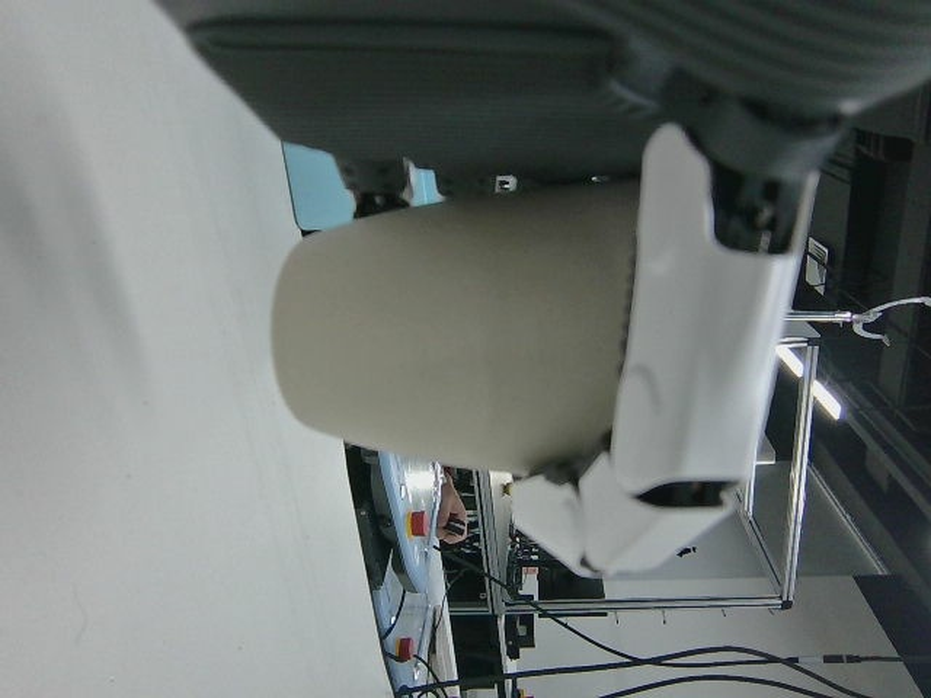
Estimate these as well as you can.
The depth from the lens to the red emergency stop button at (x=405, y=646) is 92.7 centimeters.
